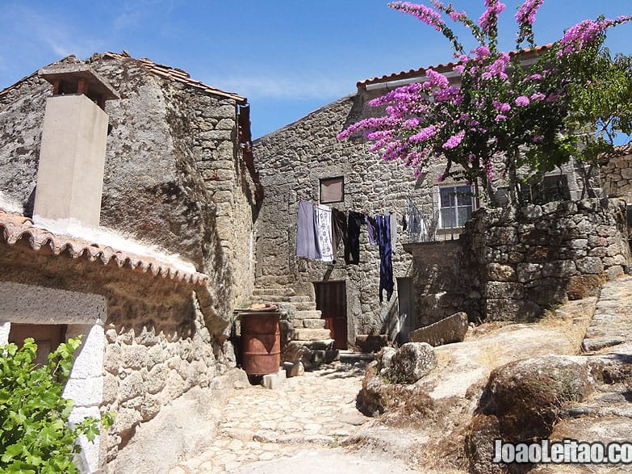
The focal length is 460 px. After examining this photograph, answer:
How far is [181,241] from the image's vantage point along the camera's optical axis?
5.40 metres

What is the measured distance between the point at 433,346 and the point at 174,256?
4.48m

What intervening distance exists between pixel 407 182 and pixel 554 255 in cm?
687

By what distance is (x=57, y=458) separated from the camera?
7.18 feet

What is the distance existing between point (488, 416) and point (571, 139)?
5517mm

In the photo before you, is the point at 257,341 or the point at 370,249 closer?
the point at 257,341

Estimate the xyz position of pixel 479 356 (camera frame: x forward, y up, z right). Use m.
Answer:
(5.61, -1.45, 1.98)

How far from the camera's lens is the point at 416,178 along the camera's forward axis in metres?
13.7

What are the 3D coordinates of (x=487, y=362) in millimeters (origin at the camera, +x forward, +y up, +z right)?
(5292, -1439, 1963)

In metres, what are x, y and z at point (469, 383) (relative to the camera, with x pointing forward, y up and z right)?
(4.82, -1.53, 1.60)

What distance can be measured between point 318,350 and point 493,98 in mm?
6192

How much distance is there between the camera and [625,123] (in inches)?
275

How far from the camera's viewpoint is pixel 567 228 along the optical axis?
23.4ft

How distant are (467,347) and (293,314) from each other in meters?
5.08

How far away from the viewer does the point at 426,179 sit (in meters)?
13.5

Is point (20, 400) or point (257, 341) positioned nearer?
point (20, 400)

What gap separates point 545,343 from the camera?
5.47 meters

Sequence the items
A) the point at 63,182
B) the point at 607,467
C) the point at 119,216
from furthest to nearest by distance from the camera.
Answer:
the point at 119,216 → the point at 63,182 → the point at 607,467

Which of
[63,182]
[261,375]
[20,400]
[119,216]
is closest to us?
[20,400]

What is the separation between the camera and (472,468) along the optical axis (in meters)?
3.60

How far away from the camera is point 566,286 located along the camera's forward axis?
7009 mm

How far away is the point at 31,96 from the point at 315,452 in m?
5.02

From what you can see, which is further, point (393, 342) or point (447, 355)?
point (393, 342)
